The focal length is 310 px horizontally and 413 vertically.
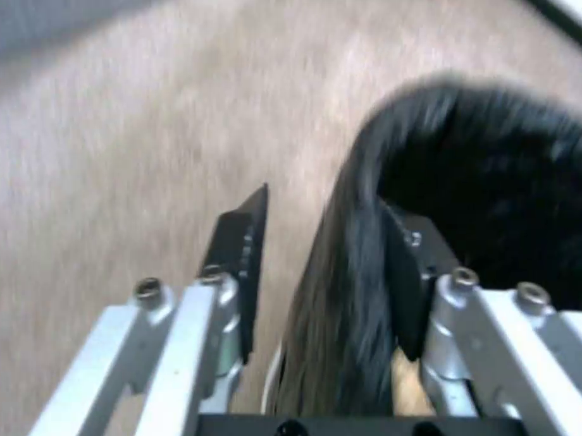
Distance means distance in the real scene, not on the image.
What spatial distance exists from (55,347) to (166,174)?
0.182 m

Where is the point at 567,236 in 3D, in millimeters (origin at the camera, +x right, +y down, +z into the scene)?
(173, 9, 189)

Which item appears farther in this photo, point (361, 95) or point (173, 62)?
point (361, 95)

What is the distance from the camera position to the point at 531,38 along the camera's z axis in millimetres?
918

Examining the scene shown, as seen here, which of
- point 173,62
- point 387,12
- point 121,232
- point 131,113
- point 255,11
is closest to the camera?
point 121,232

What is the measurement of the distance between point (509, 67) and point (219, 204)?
32.95 inches

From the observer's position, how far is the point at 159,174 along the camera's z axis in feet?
1.302

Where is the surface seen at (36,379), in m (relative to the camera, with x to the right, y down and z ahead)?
(-0.236, 0.112, 0.287)

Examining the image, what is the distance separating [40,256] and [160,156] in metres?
0.154

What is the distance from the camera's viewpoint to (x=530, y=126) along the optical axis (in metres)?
0.178

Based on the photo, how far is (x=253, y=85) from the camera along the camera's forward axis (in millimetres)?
501

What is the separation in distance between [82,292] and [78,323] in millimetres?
24

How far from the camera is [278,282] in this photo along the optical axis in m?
0.393

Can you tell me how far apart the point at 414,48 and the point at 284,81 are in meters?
0.354

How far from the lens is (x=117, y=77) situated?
43.0 centimetres

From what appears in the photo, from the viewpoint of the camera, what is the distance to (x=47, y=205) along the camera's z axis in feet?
1.125

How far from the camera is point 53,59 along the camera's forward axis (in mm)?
409

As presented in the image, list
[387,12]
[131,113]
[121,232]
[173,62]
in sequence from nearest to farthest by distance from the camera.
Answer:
[121,232], [131,113], [173,62], [387,12]

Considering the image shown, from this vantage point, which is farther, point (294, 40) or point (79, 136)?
point (294, 40)

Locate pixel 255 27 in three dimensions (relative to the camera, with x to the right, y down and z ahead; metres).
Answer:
(-0.064, -0.259, 0.556)

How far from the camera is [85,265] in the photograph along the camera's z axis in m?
0.332

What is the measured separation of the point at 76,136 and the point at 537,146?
0.461 m

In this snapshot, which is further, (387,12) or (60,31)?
(387,12)
